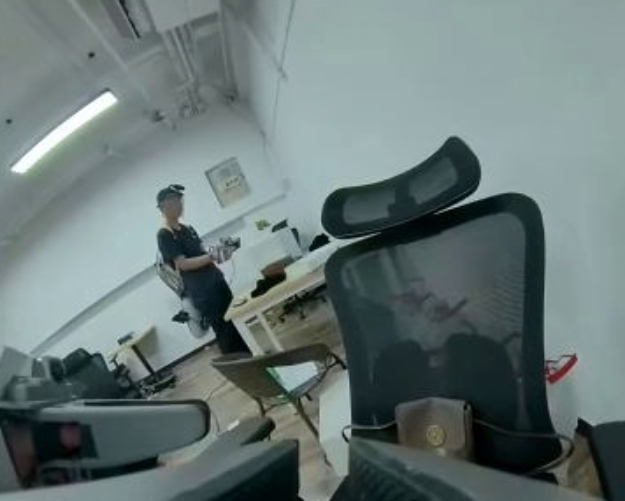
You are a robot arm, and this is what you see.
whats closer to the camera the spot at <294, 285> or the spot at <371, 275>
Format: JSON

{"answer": "spot at <371, 275>"}

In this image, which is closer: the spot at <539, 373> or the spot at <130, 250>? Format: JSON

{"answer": "spot at <539, 373>"}

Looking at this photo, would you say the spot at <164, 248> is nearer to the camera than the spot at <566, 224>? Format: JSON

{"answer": false}

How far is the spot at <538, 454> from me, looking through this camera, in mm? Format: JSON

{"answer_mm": 290}

